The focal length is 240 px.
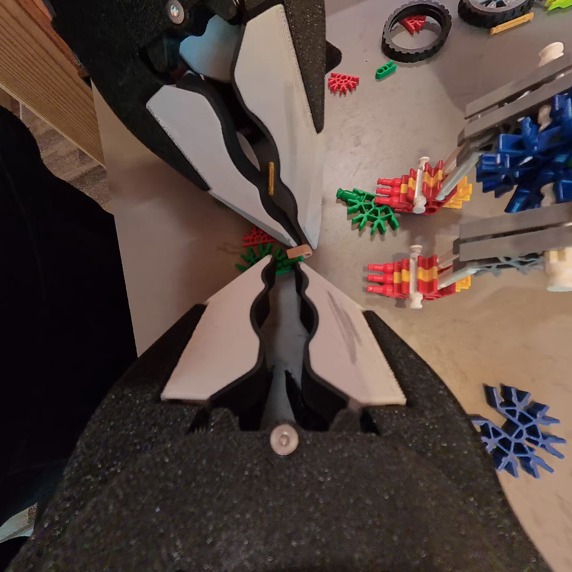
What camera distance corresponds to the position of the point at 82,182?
165.8 centimetres

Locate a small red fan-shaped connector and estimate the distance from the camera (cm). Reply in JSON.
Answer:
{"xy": [256, 237], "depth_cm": 16.3}

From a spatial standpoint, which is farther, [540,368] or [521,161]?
[540,368]

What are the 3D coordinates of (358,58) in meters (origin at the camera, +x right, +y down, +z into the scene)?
(0.056, -0.176, 0.186)

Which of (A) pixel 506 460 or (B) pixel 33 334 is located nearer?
(A) pixel 506 460

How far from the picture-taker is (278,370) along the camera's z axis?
144mm

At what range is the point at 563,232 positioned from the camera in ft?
0.220

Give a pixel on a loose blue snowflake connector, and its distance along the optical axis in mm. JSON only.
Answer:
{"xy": [520, 433], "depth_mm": 111}

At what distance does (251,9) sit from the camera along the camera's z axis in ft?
0.266

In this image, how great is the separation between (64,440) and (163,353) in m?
0.168

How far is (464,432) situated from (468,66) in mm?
232

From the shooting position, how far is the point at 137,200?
19.7cm

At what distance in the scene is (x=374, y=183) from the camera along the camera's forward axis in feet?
0.525

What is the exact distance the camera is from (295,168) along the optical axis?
4.48 inches

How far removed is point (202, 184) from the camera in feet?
0.397

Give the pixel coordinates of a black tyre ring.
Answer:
(416, 31)

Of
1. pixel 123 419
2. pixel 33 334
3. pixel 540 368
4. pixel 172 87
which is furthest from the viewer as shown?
pixel 33 334

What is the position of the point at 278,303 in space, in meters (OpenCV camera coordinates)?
(-0.004, 0.011, 0.154)

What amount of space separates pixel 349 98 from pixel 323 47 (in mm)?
113

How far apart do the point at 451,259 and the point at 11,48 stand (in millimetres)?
800
